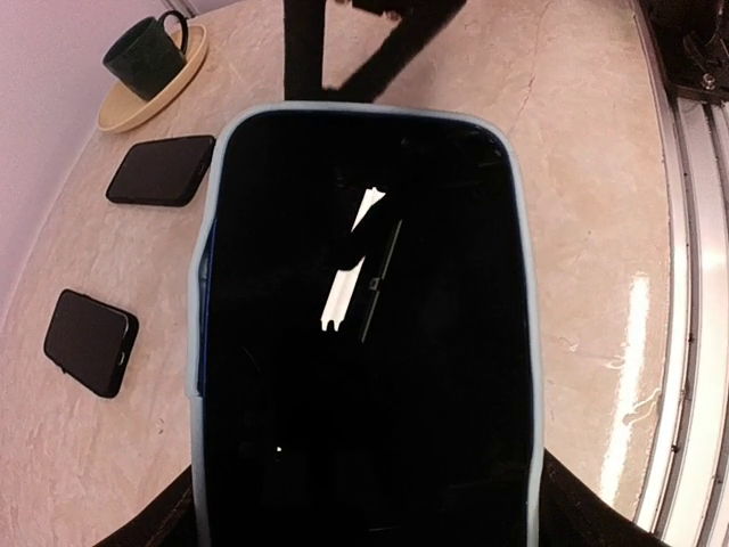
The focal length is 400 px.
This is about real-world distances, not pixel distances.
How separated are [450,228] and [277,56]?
0.39 m

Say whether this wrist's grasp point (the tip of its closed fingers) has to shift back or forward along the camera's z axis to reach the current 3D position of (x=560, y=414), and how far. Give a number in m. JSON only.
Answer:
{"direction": "forward", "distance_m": 0.081}

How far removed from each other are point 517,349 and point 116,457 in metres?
0.32

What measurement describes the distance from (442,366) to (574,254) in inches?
6.36

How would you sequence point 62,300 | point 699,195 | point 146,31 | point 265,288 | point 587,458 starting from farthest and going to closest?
point 146,31 → point 62,300 → point 699,195 → point 587,458 → point 265,288

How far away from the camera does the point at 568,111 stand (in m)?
0.24

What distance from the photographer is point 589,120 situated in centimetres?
23.3

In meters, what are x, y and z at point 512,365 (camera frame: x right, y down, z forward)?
(0.031, 0.019, 0.080)

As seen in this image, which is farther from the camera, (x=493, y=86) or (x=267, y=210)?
(x=493, y=86)

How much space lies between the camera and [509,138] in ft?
0.81

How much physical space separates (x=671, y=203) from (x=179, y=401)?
0.35 metres

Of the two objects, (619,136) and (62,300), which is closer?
(619,136)

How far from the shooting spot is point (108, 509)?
0.24m

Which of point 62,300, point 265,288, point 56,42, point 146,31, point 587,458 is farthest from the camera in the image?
point 56,42

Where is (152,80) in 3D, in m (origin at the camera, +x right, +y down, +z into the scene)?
(-0.267, -0.243, 0.415)

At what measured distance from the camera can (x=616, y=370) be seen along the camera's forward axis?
0.17 m

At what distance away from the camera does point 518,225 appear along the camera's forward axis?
8.8 centimetres

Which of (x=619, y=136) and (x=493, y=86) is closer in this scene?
(x=619, y=136)

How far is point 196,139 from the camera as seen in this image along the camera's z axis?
0.35 metres

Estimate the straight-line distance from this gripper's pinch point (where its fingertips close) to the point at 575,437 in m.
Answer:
0.13

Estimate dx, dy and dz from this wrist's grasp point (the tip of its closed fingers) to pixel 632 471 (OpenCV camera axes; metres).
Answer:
(0.130, 0.046, 0.056)

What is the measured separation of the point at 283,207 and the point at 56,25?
67.9cm

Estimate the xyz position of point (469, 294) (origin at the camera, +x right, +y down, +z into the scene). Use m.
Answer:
(0.022, 0.004, 0.085)

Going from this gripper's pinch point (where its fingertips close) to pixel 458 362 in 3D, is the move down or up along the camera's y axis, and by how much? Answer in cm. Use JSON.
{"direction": "up", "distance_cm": 3.2}

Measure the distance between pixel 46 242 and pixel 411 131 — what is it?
564 mm

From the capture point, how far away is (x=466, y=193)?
0.09m

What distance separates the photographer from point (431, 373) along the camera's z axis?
81mm
